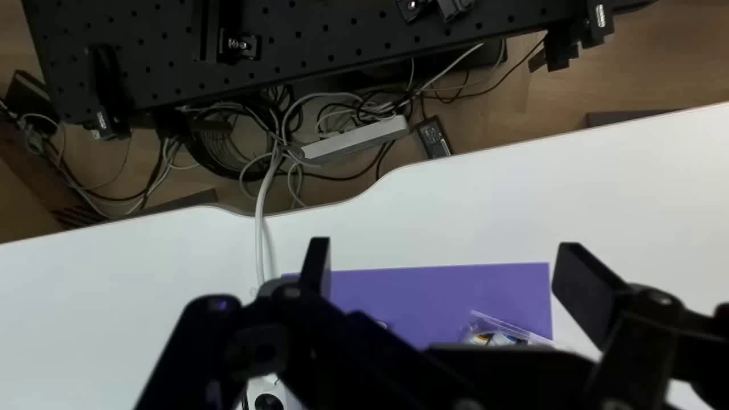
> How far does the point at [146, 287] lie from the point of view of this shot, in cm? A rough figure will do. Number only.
57
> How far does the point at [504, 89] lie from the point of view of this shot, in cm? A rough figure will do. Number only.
116
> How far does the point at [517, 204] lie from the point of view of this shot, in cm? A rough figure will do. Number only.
47
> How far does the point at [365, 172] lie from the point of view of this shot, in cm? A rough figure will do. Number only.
126
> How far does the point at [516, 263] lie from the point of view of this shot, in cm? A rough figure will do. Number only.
48
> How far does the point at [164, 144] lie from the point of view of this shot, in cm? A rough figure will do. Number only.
143
